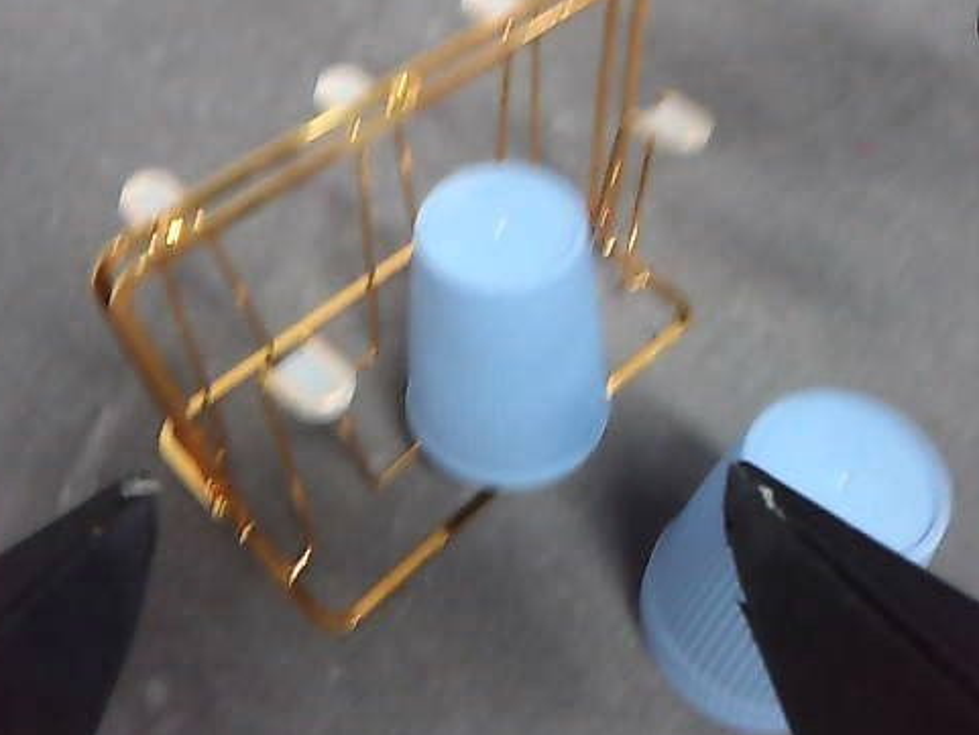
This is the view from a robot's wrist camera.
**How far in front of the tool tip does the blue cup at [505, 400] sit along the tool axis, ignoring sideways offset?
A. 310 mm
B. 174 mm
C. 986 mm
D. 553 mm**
B.

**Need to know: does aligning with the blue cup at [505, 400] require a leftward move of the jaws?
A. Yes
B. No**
B.

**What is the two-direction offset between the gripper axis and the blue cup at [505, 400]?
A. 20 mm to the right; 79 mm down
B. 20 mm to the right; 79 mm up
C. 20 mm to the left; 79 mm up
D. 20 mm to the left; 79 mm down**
A.

